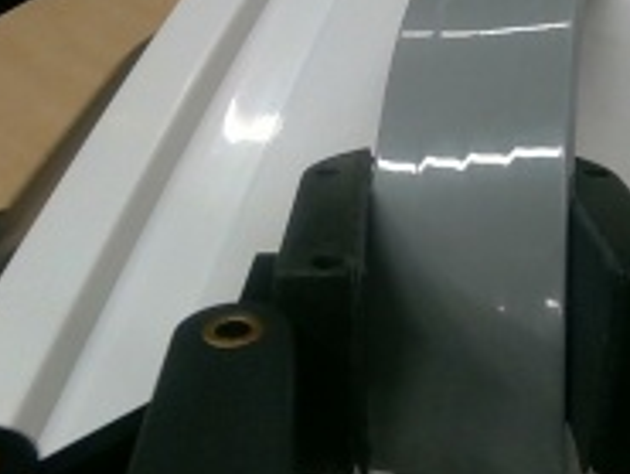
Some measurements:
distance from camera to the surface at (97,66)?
0.49 m

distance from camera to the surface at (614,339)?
0.07 m

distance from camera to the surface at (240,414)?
0.06 m

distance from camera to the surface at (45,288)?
0.17 m

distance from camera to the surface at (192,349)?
0.07 m

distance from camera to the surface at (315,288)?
0.07 m

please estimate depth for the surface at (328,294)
0.07 m

